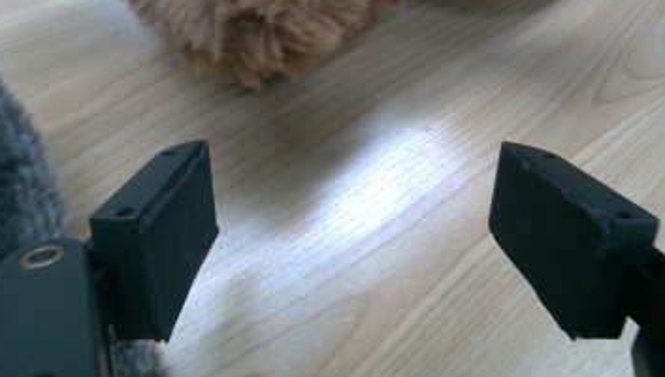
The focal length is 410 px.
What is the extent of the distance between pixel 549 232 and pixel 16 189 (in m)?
0.145

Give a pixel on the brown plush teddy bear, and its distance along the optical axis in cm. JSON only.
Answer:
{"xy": [259, 4], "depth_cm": 12.9}

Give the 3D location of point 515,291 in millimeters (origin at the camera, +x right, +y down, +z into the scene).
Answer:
(61, 34, 138)

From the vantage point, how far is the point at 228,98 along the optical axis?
6.54 inches

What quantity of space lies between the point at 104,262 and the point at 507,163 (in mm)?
89

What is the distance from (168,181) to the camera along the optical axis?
0.082 metres

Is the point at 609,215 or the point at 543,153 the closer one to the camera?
the point at 609,215

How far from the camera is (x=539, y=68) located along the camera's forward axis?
0.191m

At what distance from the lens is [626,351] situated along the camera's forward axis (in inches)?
5.17

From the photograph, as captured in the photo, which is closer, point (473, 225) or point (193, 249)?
point (193, 249)

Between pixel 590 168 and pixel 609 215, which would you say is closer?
pixel 609 215

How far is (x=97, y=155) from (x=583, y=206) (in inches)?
5.98

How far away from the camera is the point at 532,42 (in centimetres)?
19.9

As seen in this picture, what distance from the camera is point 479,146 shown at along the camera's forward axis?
6.54 inches

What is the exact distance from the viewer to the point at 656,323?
0.215 ft

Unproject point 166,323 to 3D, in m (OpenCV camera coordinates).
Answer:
(-0.031, 0.025, 0.077)

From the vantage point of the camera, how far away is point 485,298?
0.447 feet

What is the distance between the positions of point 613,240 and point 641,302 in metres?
0.011
